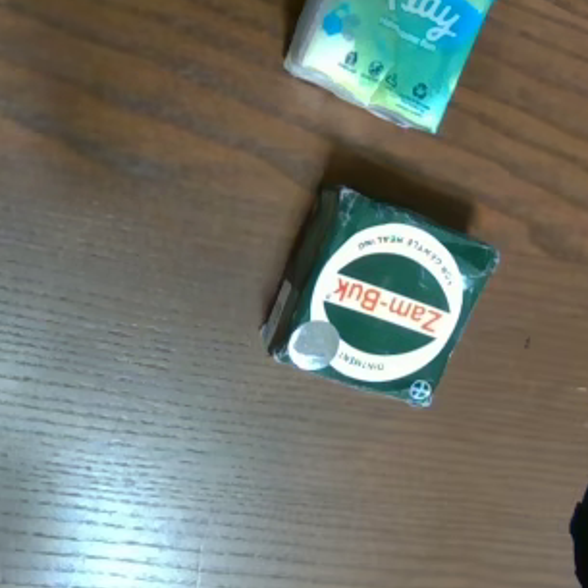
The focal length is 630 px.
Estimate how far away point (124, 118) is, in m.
0.202
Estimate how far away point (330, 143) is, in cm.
21.9
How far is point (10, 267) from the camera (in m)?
0.204
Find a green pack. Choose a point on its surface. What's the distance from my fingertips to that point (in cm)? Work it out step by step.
Where the fingertips would meet: at (260, 518), depth ≈ 9.5 cm
Green pack: at (388, 274), depth ≈ 20.6 cm
Forward = object depth − fingertip depth = 20.6 − 9.5 = 11.1 cm
Right of the fingertips ≈ 4.1 cm
Down from the fingertips ≈ -4.1 cm
Distance = √(forward² + right² + down²) = √(11.1² + 4.1² + (-4.1)²) = 12.5 cm
